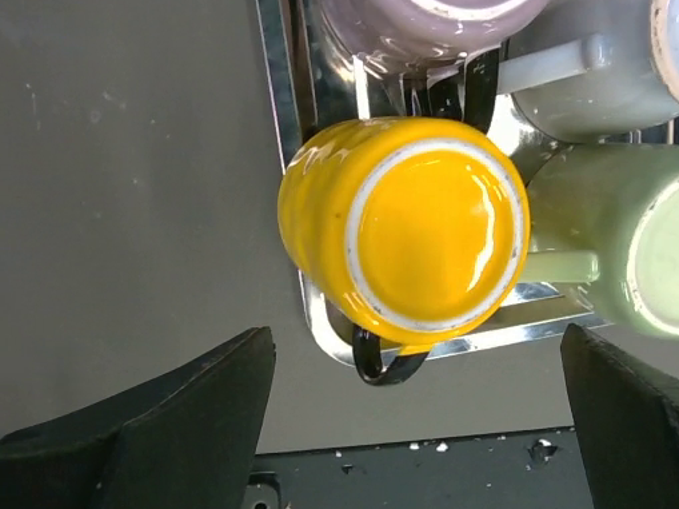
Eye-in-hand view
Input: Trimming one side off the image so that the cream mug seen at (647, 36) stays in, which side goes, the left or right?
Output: left
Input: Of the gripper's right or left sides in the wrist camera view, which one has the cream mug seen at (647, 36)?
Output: right
